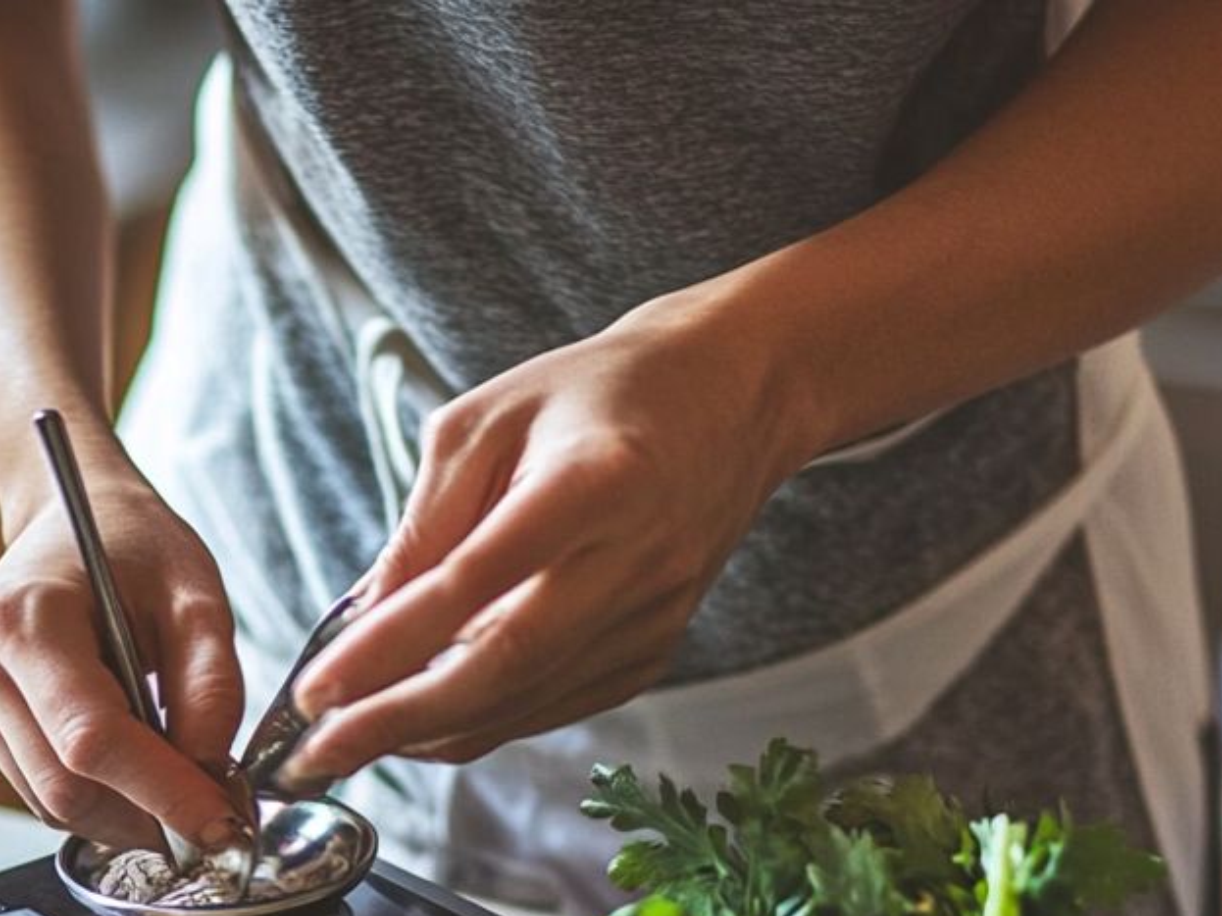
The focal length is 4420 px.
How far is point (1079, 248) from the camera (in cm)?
130.3
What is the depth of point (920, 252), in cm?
129.4
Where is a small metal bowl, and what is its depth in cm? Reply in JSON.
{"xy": [283, 838], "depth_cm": 134.0}
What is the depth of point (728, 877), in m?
1.237
